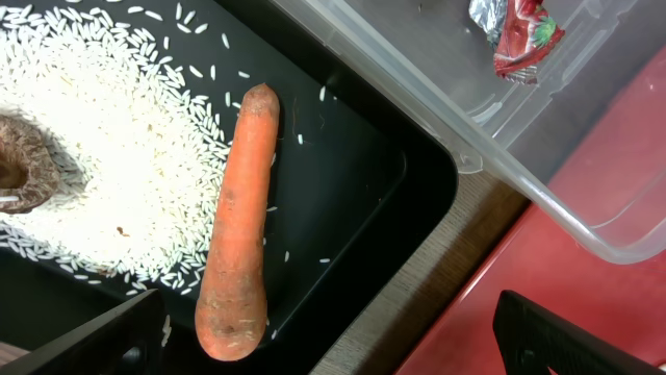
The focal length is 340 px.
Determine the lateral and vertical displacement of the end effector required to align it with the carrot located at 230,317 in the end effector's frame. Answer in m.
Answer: 0.052 left; 0.061 down
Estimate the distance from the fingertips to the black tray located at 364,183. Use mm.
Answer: 110
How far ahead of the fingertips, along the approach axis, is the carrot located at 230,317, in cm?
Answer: 5.3
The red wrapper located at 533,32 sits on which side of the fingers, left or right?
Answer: right
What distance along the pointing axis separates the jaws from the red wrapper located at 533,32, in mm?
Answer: 103
